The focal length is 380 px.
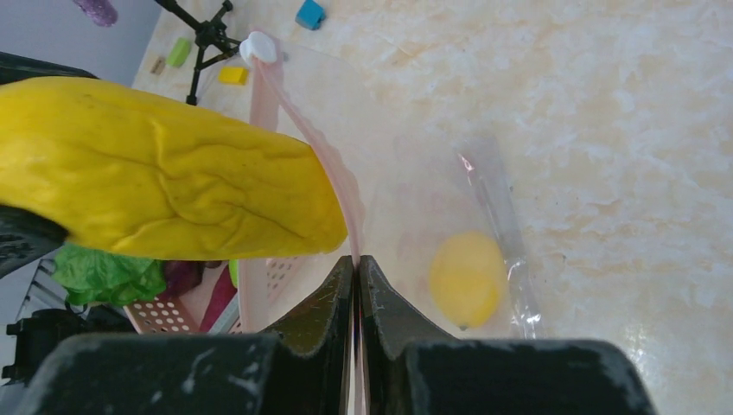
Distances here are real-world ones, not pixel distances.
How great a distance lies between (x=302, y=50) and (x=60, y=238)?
20.24 inches

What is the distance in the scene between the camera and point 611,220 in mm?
341

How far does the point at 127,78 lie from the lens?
2.494 ft

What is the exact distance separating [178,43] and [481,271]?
65.1 centimetres

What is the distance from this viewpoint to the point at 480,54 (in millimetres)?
432

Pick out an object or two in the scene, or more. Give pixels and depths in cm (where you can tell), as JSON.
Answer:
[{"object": "lemon", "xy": [467, 278]}, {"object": "zipper", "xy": [262, 48], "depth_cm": 16.6}, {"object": "toy banana", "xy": [164, 173], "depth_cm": 9.9}]

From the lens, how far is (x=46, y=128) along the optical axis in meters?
0.083

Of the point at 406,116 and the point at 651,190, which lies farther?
the point at 406,116

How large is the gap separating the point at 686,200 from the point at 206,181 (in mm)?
389

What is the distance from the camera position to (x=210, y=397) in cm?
3.0

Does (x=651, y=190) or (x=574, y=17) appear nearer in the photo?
(x=651, y=190)

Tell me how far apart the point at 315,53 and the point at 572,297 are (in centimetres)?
44.6

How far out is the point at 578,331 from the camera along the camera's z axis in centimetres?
33.3

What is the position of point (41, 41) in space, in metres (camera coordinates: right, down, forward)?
(-0.560, -0.291, 0.637)

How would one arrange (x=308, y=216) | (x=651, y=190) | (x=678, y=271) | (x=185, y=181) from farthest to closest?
1. (x=651, y=190)
2. (x=678, y=271)
3. (x=308, y=216)
4. (x=185, y=181)

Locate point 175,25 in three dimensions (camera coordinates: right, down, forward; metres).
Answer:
(-0.365, -0.351, 0.703)

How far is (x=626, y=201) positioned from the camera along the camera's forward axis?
1.116 feet

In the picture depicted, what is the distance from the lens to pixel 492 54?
42.7 centimetres
